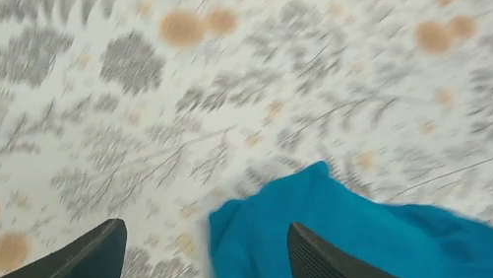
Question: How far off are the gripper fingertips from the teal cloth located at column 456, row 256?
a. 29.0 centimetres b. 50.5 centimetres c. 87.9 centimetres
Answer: a.

